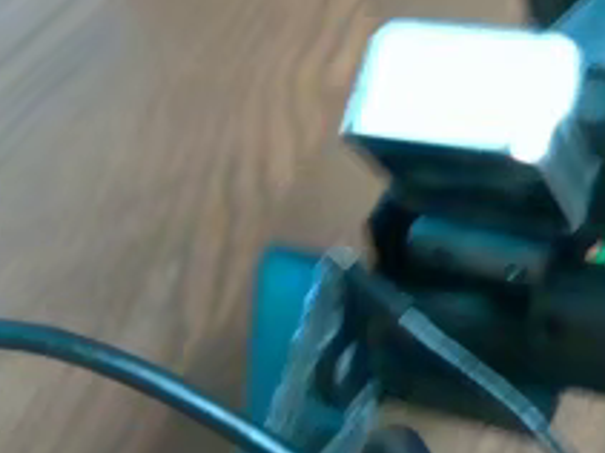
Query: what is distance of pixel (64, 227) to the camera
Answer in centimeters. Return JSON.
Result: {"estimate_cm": 61.7}
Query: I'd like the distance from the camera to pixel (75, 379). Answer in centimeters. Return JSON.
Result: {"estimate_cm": 53.4}
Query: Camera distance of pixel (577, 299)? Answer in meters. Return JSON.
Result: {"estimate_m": 0.207}
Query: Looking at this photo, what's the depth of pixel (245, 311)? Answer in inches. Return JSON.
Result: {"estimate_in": 21.9}
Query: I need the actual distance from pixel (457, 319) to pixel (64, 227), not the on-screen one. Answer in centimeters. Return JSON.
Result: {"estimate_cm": 42.0}
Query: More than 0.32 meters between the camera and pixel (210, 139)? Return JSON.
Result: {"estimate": true}
